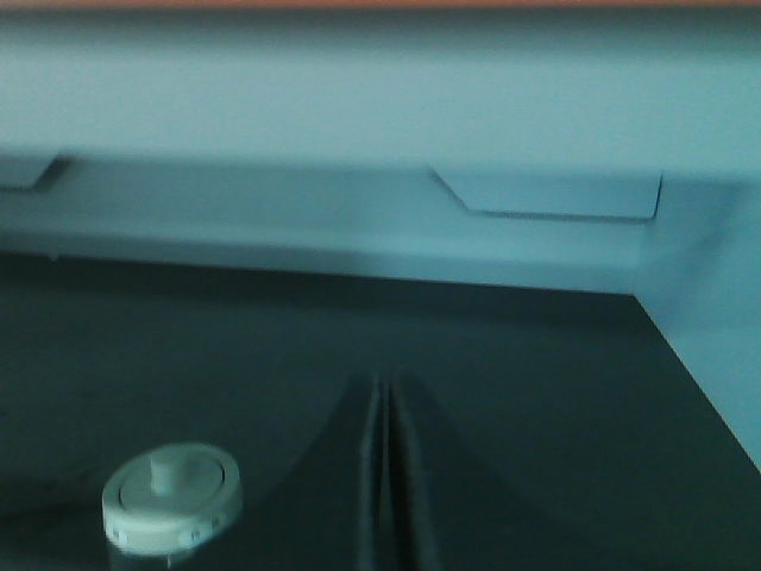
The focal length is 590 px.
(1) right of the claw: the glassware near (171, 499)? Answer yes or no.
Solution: No.
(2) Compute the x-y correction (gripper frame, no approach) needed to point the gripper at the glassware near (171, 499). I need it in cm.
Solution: Go 12.0 cm left and 18.2 cm down.
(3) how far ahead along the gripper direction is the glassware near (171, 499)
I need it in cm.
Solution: The glassware near (171, 499) is 17.3 cm ahead.
